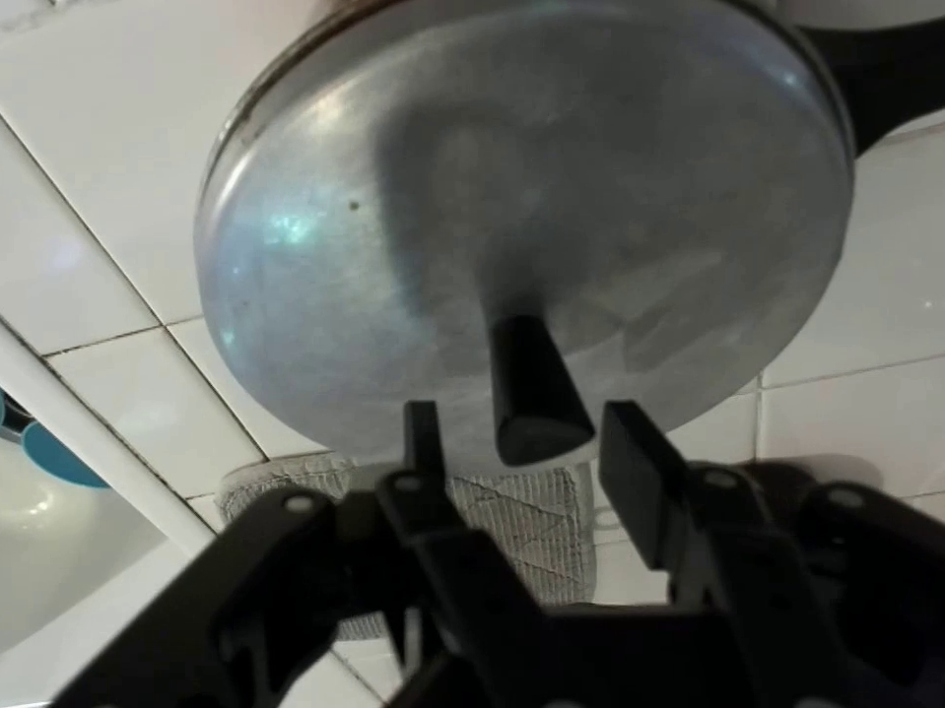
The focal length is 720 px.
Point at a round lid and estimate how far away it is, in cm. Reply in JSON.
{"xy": [568, 160], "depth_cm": 14.6}
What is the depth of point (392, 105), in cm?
13.6
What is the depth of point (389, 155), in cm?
14.4
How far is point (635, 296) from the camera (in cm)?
17.4
